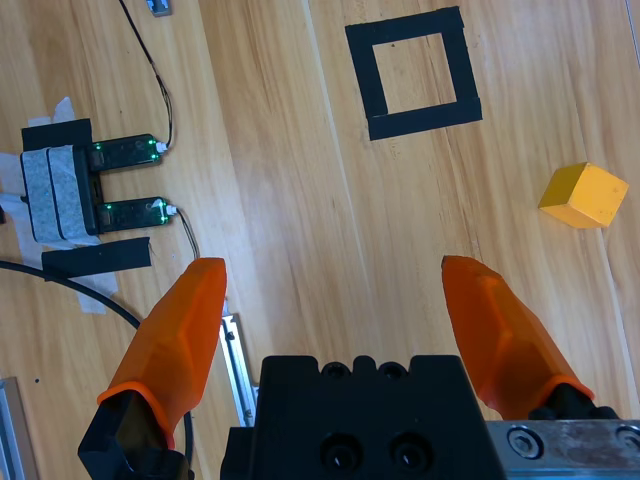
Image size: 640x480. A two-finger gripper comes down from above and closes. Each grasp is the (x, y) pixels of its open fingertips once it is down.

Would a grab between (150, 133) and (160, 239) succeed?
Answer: No

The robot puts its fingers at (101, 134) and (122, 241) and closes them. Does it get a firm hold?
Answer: Yes

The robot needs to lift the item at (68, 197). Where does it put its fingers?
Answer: [[97, 134], [114, 242]]

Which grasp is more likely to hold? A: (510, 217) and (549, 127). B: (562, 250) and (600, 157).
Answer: B

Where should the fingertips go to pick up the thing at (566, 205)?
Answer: [[551, 237], [593, 160]]

